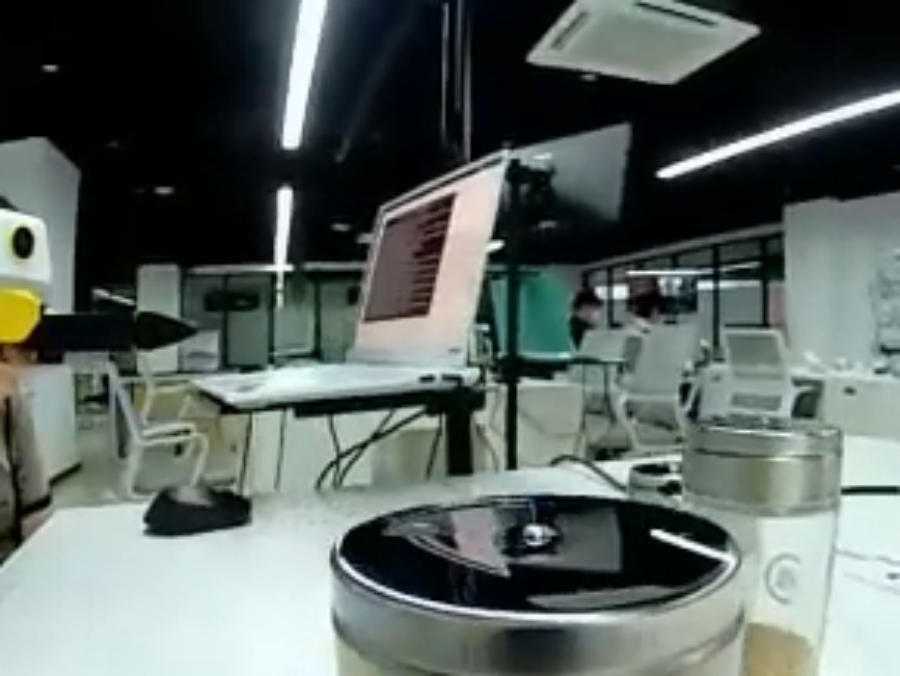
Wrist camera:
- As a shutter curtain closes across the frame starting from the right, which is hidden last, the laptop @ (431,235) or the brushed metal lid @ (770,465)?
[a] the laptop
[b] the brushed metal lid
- a
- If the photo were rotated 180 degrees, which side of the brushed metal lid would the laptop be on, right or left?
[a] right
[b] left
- a
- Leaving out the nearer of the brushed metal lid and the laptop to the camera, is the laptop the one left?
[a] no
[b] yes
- b
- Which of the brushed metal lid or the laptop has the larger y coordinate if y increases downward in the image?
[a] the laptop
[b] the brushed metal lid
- b
